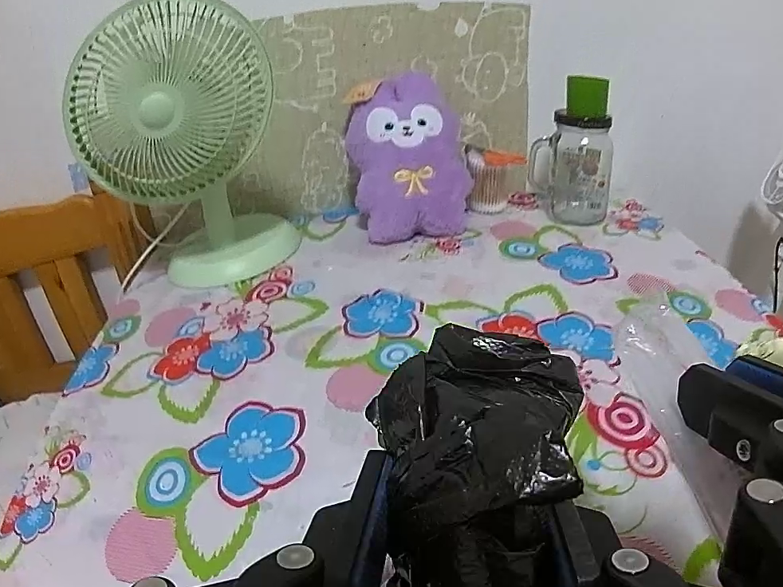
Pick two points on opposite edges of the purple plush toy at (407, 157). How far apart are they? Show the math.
True span ≈ 12.8 cm
Opposite edges: (356, 166), (461, 148)
Apparent span = √((461 − 356)² + (166 − 148)²) = 107 px
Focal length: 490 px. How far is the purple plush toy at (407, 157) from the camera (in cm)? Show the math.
Distance = focal length × true span / apparent span = 490 × 12.8 / 107 = 58.6 cm
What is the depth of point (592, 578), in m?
0.07
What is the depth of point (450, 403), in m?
0.10
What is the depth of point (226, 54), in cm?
34.8
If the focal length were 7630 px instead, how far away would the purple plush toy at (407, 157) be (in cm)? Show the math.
Distance = focal length × true span / apparent span = 7630 × 12.8 / 107 = 912.7 cm
